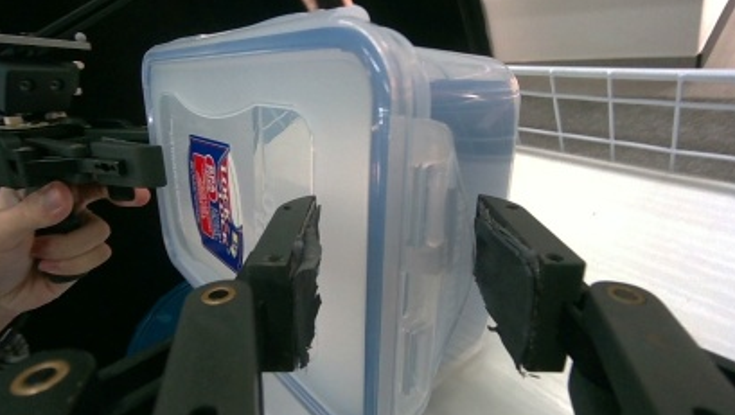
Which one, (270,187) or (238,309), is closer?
(238,309)

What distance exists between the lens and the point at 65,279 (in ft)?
0.888

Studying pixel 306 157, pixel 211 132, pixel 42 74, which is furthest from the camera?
pixel 42 74

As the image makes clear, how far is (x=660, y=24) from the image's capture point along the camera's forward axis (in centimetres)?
135.1

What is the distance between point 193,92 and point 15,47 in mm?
139

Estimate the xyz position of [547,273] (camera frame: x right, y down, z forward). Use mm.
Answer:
(33, 12, 72)

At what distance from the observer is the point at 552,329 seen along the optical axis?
76 millimetres

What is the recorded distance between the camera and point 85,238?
269 millimetres

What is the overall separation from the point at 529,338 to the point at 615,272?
0.344 metres

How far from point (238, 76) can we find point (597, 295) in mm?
141

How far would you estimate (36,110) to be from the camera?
245 millimetres

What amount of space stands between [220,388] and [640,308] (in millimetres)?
64

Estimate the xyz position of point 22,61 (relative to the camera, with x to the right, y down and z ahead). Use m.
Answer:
(-0.211, -0.089, 0.234)

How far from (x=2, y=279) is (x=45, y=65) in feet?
0.461

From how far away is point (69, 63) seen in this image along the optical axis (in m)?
0.256

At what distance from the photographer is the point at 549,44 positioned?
5.302ft

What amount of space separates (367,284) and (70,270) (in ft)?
0.886

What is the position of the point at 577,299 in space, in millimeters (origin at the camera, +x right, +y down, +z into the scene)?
(40, 17, 74)

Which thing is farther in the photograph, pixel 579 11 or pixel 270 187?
pixel 579 11

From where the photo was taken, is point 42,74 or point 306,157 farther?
point 42,74

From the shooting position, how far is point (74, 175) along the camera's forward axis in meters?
0.217

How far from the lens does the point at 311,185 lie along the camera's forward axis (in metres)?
0.115

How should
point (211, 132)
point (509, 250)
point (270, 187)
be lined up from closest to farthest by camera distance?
point (509, 250) → point (270, 187) → point (211, 132)
